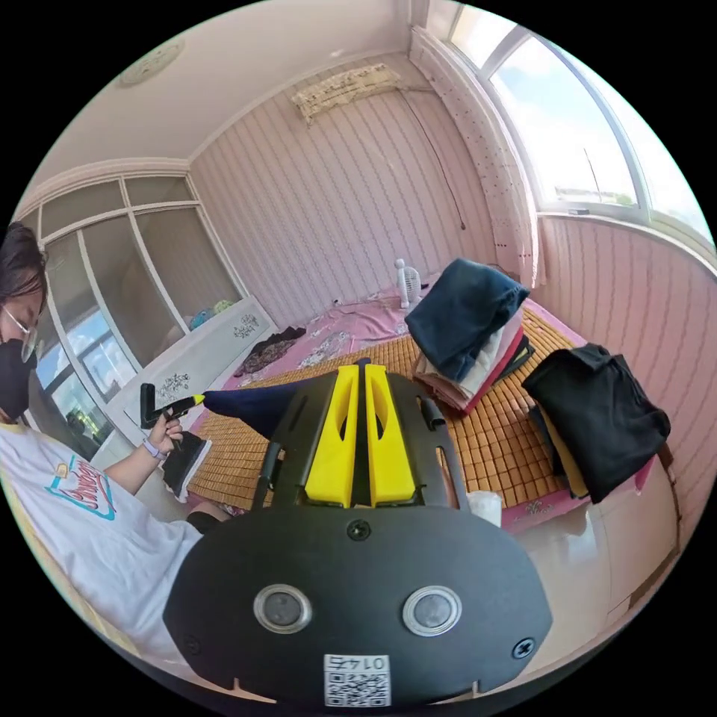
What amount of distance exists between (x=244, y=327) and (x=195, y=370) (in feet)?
2.24

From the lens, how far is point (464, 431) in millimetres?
482

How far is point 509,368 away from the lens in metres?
0.53

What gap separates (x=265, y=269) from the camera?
188.0cm

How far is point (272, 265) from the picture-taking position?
1.85 metres

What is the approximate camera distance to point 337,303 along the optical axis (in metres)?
2.02

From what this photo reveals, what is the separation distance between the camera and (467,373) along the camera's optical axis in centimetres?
45.8

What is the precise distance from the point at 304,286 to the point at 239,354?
91.0cm

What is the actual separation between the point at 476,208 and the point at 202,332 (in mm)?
2550

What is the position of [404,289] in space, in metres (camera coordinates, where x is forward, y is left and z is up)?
(1.206, -0.262, 0.469)

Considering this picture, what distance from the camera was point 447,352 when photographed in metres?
0.47

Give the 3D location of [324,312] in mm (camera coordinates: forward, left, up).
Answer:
(1972, 357, 525)

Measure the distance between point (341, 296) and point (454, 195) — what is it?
1430 mm

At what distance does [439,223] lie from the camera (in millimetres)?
1519

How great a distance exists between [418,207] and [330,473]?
2049mm

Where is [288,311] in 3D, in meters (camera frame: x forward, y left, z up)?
(2.121, 0.779, 0.596)

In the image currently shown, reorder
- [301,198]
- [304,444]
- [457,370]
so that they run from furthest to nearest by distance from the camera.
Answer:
[301,198] > [457,370] > [304,444]

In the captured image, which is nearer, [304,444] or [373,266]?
[304,444]

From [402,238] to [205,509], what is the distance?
7.218ft

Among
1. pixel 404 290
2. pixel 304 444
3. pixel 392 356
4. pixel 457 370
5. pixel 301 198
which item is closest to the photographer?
pixel 304 444

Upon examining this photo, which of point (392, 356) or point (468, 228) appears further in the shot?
point (468, 228)

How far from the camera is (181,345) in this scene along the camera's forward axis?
3.924ft

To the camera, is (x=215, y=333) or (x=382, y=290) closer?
(x=215, y=333)
